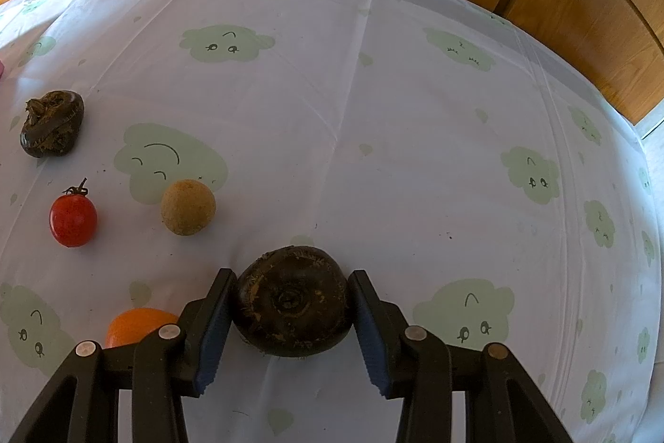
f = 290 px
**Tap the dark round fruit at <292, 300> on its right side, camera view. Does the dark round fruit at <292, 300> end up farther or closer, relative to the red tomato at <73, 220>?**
closer

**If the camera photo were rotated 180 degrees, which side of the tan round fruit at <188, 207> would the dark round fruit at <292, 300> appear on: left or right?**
left

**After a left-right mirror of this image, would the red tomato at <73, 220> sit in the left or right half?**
right

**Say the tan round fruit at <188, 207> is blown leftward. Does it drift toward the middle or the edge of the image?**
the edge

